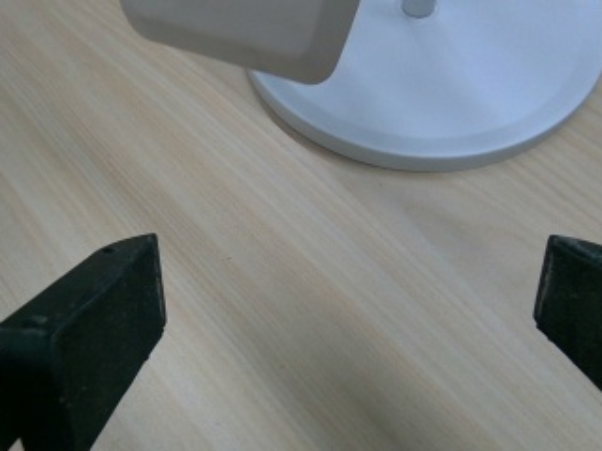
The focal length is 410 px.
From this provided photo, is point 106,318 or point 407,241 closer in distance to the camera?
point 106,318

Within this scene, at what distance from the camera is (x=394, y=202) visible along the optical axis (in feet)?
0.646

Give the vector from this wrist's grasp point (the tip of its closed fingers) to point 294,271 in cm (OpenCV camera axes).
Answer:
(-1.5, 1.2, 7.4)

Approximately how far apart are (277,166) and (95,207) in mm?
93

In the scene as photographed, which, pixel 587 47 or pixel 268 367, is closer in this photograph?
pixel 268 367

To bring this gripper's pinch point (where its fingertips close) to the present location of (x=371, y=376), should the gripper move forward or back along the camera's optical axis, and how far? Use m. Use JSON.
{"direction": "forward", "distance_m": 0.055}

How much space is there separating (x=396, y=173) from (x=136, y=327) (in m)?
0.153

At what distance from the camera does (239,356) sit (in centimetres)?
17.3

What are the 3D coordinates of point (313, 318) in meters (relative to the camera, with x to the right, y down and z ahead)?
(0.005, 0.040, 0.177)

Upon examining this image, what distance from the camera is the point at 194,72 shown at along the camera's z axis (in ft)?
0.773

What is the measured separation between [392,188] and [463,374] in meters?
0.089

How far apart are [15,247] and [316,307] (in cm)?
14.7

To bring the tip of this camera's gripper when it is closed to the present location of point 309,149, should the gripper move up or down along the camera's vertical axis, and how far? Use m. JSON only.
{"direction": "up", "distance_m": 0.048}

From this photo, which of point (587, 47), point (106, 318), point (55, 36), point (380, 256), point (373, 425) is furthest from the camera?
point (55, 36)

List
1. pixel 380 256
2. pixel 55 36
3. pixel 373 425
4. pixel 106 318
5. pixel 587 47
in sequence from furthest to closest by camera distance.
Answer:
1. pixel 55 36
2. pixel 587 47
3. pixel 380 256
4. pixel 373 425
5. pixel 106 318

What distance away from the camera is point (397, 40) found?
222mm

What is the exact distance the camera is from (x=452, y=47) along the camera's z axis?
0.714 ft

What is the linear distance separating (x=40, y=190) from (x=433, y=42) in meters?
0.221

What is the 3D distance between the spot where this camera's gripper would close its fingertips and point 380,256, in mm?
79

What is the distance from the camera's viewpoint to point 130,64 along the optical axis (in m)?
0.240

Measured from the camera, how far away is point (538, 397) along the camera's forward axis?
0.160m

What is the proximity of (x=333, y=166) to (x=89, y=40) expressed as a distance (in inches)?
6.78

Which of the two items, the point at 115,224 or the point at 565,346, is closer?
the point at 565,346

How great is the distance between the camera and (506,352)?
167 millimetres

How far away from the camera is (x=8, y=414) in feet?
0.202

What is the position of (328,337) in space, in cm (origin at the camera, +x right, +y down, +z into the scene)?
(1.2, 4.8, 17.4)

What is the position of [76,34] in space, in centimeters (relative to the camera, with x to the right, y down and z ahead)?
(-13.7, -11.7, 25.2)
